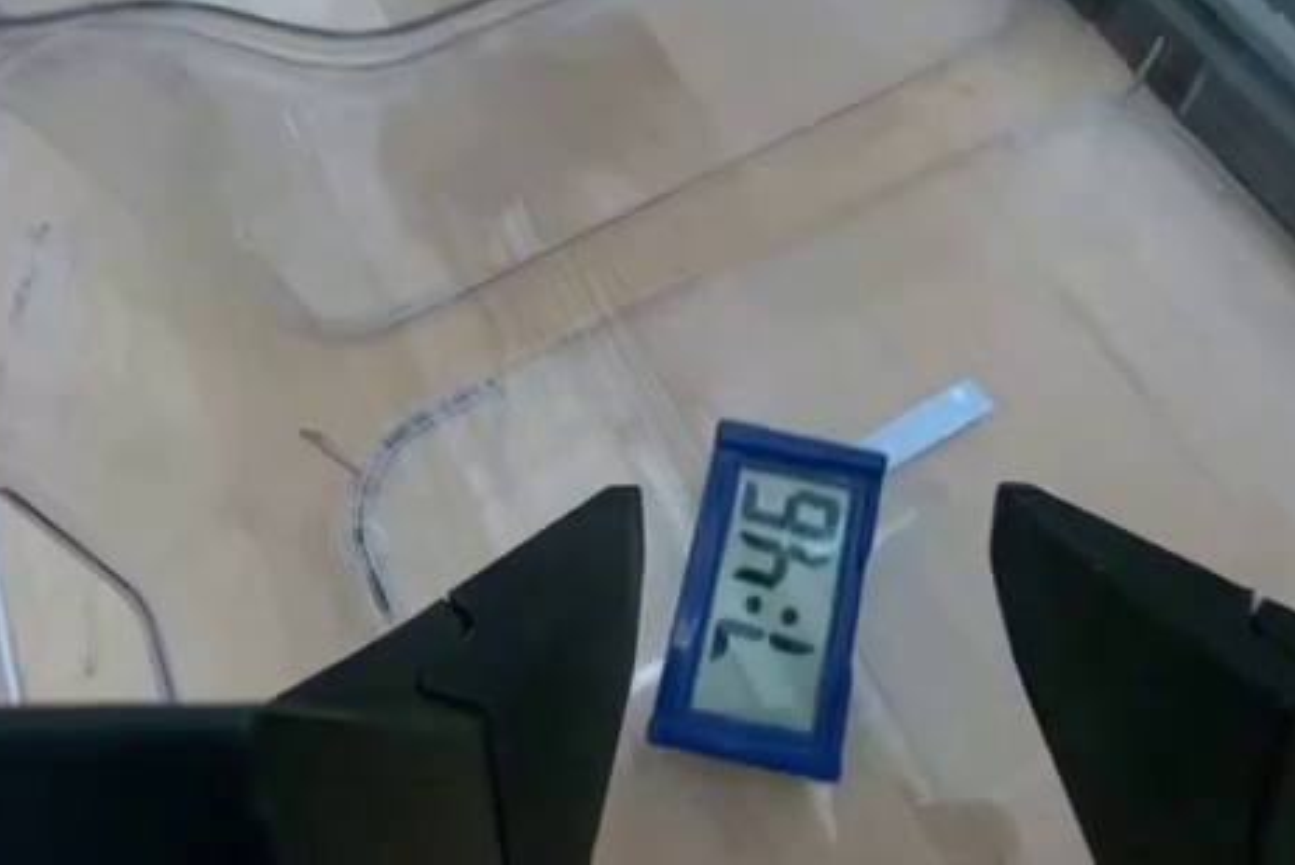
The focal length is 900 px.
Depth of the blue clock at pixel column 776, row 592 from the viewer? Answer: 16.7 cm
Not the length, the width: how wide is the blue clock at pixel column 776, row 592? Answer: 3.3 cm
